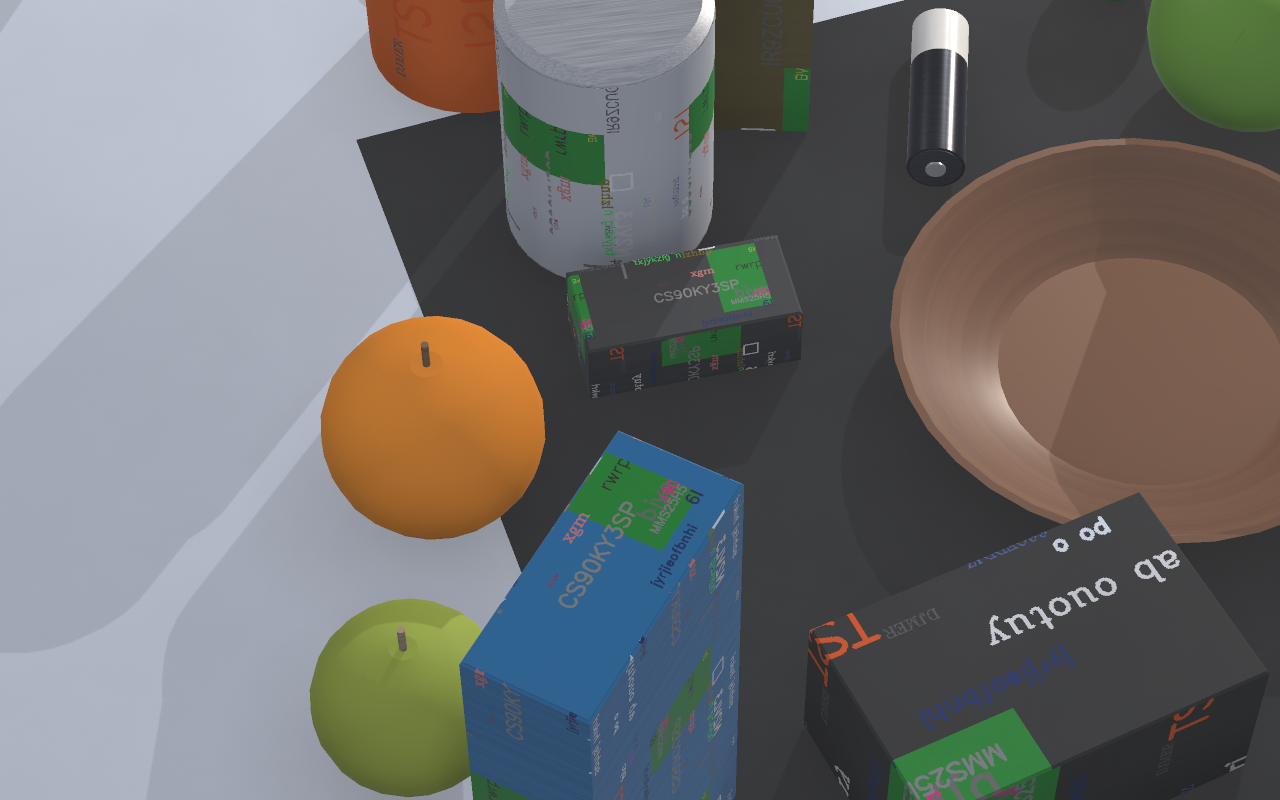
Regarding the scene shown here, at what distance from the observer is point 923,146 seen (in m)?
1.12

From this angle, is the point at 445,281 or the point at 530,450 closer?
the point at 530,450

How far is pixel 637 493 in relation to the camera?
33.41 inches

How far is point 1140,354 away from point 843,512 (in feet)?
0.40

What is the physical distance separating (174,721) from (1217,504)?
0.35 meters

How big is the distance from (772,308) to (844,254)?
0.197ft

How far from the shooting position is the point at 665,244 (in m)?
1.10

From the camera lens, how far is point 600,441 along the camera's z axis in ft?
3.50

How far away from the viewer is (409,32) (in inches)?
44.38

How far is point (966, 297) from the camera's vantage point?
3.577ft

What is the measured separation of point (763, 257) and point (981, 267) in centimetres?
7.8

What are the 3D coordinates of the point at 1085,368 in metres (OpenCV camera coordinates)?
(0.153, -0.011, 1.080)

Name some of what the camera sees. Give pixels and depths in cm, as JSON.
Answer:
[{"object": "battery", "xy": [938, 98], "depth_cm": 113.4}, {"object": "can", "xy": [606, 127], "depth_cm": 104.0}]

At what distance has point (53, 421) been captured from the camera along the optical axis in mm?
1077

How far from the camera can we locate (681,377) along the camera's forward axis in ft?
3.55

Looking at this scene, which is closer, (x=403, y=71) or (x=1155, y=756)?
(x=1155, y=756)

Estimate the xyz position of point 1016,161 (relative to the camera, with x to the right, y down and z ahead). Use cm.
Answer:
(13.3, -8.4, 111.0)
